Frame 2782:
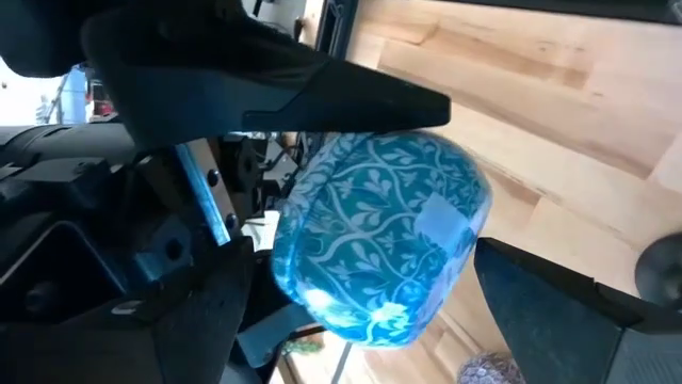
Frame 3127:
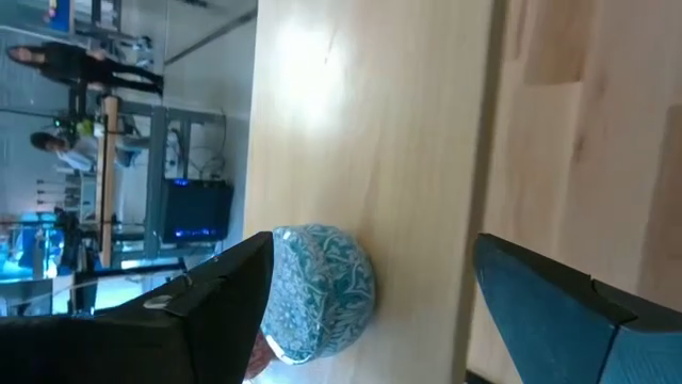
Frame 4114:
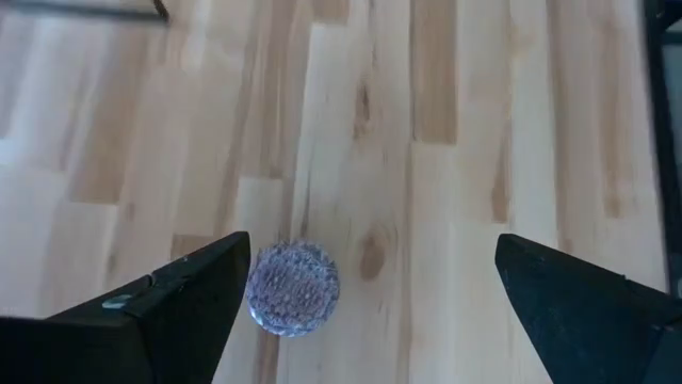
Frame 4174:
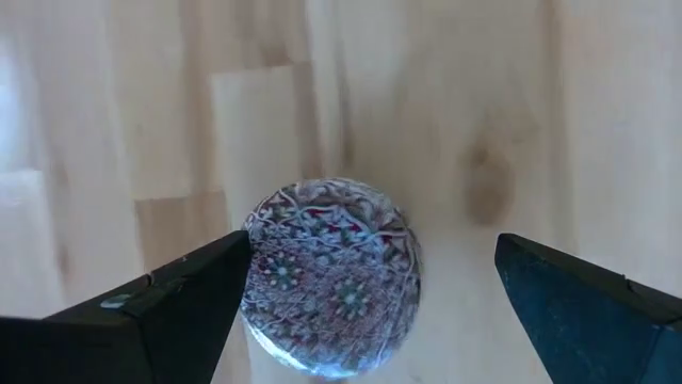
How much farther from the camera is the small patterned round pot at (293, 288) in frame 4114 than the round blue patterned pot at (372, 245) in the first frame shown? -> 141 mm
